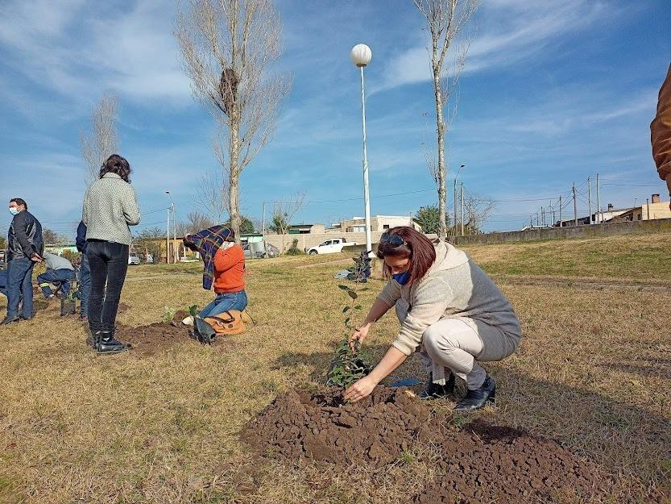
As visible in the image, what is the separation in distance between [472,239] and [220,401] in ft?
83.3

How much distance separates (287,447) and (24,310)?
20.5 ft

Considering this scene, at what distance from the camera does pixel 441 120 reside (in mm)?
13172

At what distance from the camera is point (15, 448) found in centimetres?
261

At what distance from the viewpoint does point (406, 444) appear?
2.44 m

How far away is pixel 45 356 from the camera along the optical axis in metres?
4.68

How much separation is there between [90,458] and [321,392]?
4.41 ft

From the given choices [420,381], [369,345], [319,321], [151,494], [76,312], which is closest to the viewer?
[151,494]

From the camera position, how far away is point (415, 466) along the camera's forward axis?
2289 mm

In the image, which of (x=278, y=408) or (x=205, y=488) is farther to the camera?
(x=278, y=408)

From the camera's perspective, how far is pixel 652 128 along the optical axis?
184 centimetres

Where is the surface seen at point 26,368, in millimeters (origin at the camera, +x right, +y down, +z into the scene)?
(-2675, 1013, 4164)

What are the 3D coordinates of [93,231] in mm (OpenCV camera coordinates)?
(-2252, -195, 4461)

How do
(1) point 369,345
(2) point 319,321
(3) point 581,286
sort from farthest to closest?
(3) point 581,286 > (2) point 319,321 > (1) point 369,345

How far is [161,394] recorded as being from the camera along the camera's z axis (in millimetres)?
3451

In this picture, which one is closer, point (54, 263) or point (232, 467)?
point (232, 467)

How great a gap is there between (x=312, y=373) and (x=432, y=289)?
159 cm

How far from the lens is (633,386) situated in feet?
11.0

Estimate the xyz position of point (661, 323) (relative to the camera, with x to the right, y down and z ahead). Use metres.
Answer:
(3.65, 0.80, 5.38)

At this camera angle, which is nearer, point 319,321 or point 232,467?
point 232,467

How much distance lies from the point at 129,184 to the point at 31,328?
2.98 metres

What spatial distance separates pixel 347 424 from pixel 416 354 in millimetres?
2075

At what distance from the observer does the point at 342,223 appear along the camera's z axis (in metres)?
73.6
